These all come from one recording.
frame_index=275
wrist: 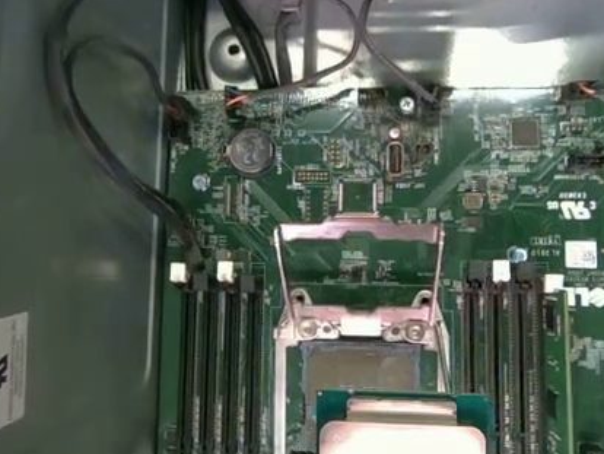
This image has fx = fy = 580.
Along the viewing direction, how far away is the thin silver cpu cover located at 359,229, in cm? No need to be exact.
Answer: 26 centimeters.
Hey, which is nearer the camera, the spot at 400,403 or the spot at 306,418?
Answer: The spot at 400,403.
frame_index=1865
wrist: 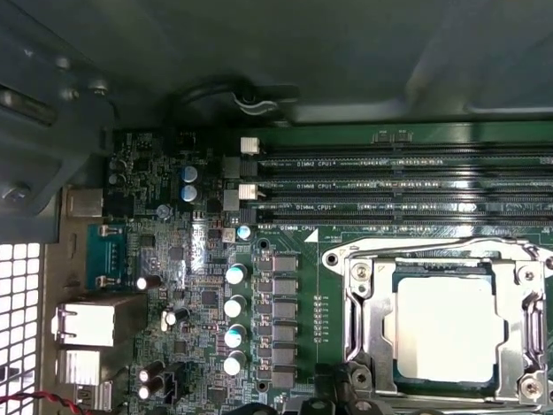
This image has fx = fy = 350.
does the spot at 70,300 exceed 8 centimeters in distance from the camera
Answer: Yep.
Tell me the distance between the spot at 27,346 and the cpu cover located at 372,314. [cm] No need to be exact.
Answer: 14 centimeters.
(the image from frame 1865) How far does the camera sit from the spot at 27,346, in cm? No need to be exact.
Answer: 14 centimeters.
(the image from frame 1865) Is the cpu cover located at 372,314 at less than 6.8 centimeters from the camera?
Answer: Nope.
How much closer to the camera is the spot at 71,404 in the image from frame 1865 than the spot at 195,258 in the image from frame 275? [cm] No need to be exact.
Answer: 12 centimeters.
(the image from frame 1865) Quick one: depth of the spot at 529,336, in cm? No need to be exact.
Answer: 14 centimeters.
